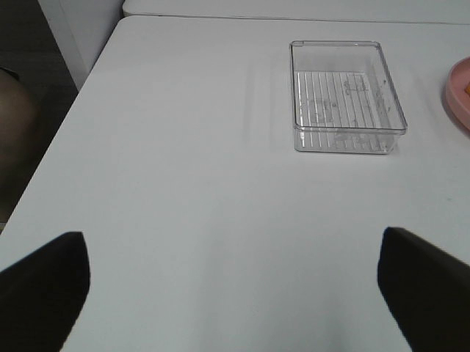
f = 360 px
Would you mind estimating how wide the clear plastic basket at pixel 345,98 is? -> I'd say 142mm.
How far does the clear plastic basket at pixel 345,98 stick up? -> I'd say 44mm.
